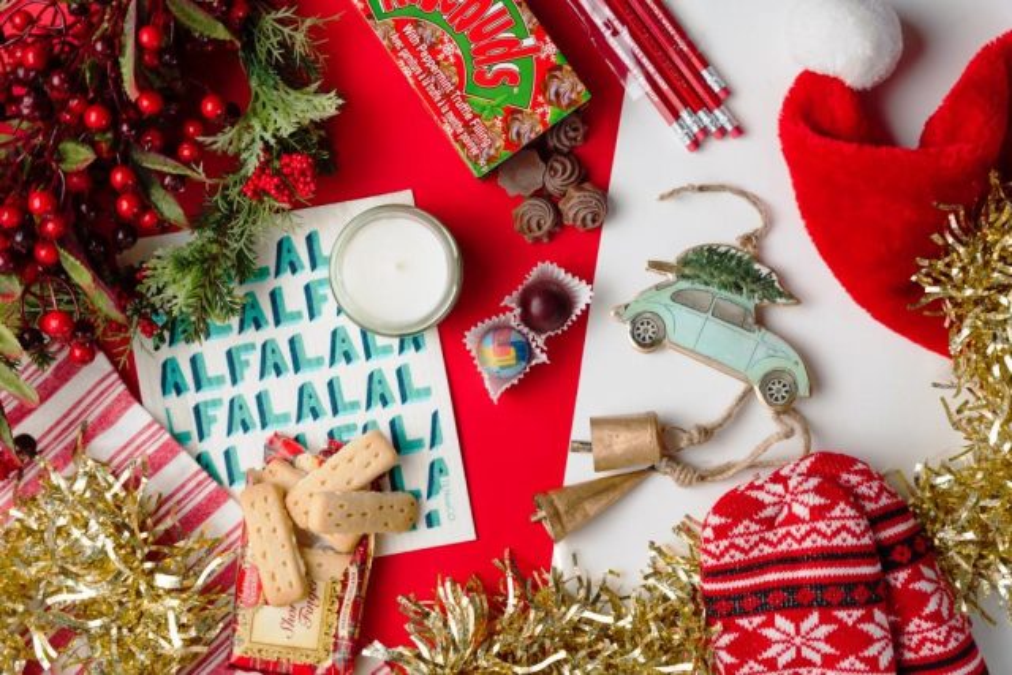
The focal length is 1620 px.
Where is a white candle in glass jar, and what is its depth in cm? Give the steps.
Location: (396, 271)
Opposite edges: (342, 231), (449, 309)
Size in pixels = sqrt((449 - 342)**2 + (309 - 231)**2) = 132 px
Actual size ~ 7.5 cm
Depth = focal length * actual size / size in pixels = 1620 * 7.5 / 132 = 92.0 cm
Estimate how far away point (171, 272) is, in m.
0.917
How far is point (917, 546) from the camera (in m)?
0.902
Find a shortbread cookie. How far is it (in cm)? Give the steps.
Location: (274, 544)
Opposite edges: (258, 484), (290, 604)
Size in pixels = sqrt((290 - 258)**2 + (604 - 484)**2) = 124 px
Actual size ~ 7.1 cm
Depth = focal length * actual size / size in pixels = 1620 * 7.1 / 124 = 92.8 cm
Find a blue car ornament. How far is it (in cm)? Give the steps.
Location: (720, 320)
Opposite edges: (647, 266), (810, 383)
Size in pixels = sqrt((810 - 647)**2 + (383 - 266)**2) = 201 px
Actual size ~ 11.5 cm
Depth = focal length * actual size / size in pixels = 1620 * 11.5 / 201 = 92.7 cm
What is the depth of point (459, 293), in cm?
93.0
